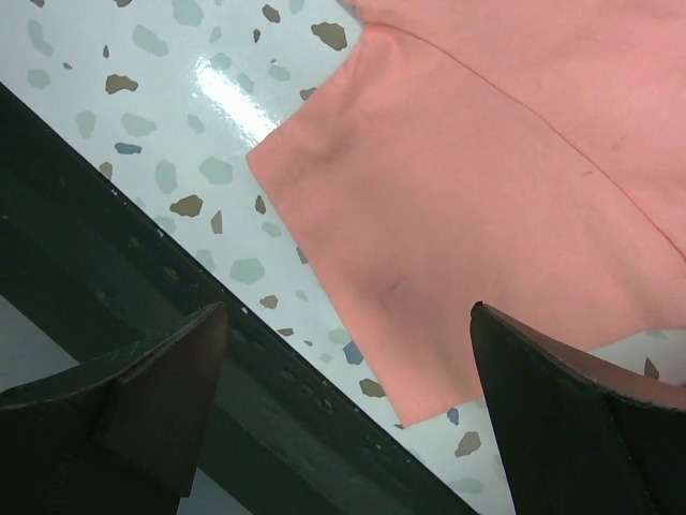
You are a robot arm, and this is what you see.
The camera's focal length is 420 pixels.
For this image, determine the depth of point (509, 435). No need to be exact. roughly 114 mm
How much distance lies between point (197, 408) and point (392, 82), point to point? No need to be exact. roughly 169 mm
How far off is point (494, 321) from whoever took this picture? No need to be exact. roughly 127 mm
camera-to-point (392, 82) minus camera-to-point (197, 408)? No need to be exact. roughly 84 mm
When you look at this photo, can you tell me which of the two, point (153, 93) or point (303, 431), is positioned farther away from the camera that took it? point (303, 431)
how far is it point (509, 435) to point (303, 431)
No need to be exact. roughly 177 mm
